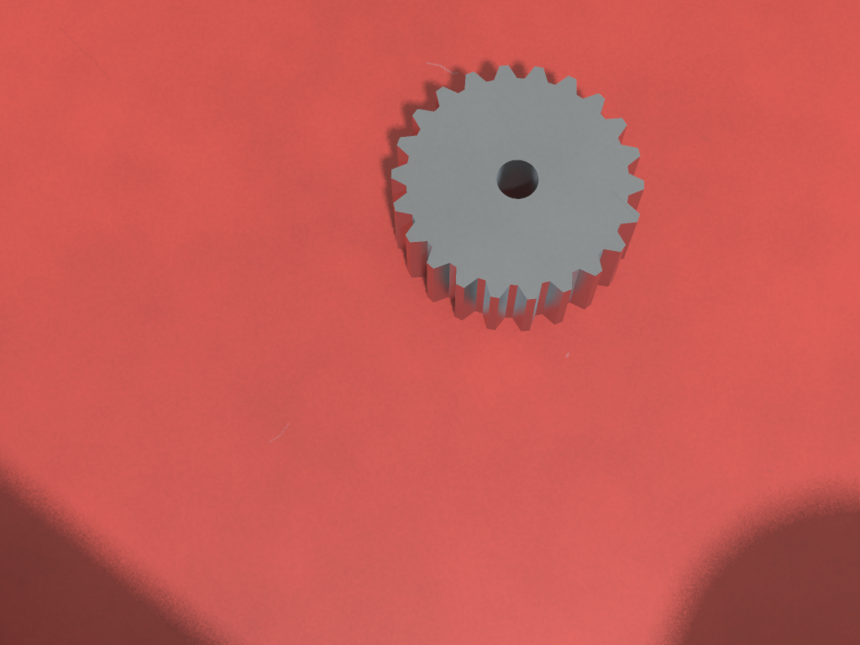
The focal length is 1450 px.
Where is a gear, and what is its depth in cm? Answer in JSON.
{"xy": [518, 159], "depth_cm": 30.1}
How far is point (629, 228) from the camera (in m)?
0.300
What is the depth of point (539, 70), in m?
0.307
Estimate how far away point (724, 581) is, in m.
0.298
